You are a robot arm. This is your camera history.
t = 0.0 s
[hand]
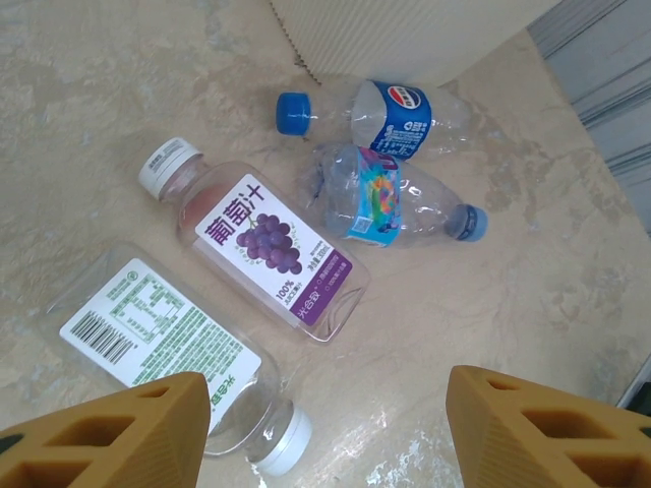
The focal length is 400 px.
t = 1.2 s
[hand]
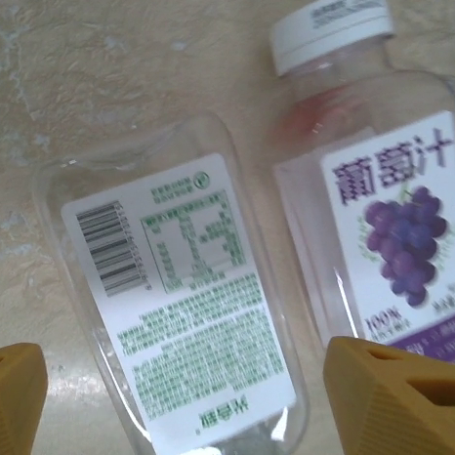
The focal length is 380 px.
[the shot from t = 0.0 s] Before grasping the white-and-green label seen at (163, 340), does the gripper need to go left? yes
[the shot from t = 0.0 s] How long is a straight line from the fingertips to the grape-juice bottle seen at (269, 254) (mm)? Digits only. 159
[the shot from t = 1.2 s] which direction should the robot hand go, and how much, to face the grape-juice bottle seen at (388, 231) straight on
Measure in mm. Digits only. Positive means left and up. -73, 9
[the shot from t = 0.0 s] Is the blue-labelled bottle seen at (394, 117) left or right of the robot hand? right
